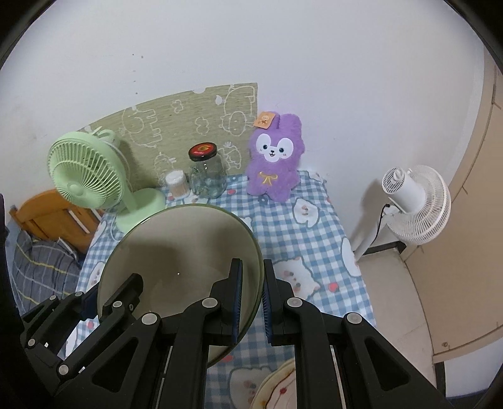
If a scanner swept across the photo starting from its left edge, which would it reach first, the purple plush toy or the green fan? the green fan
To get the purple plush toy sliding away from the green fan, which side of it do I hit, right or left, camera view? left
To make 'the purple plush toy is ___ the camera than the green fan' false, which would you put in the blank, closer to or farther from? closer to
Consider two claims. First: the purple plush toy is farther from the lens than the green fan. Second: the green fan is farther from the lens than the purple plush toy. Which one is correct, the second claim or the first claim? the first claim
